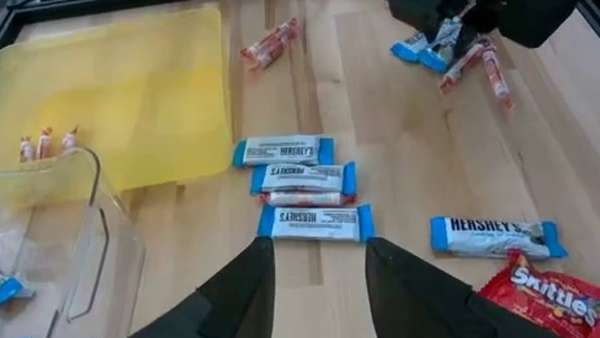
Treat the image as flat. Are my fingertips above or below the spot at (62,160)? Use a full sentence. In the image, the fingertips are below the spot at (62,160).
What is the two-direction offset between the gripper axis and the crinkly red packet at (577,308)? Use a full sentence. Before approaching the crinkly red packet at (577,308), the arm must first move 18.7 cm right and 12.0 cm down.
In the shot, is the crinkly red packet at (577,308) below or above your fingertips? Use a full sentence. The crinkly red packet at (577,308) appears below the fingertips in the shot.
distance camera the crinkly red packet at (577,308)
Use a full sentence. Looking through the camera, the crinkly red packet at (577,308) is about 27.7 cm away.
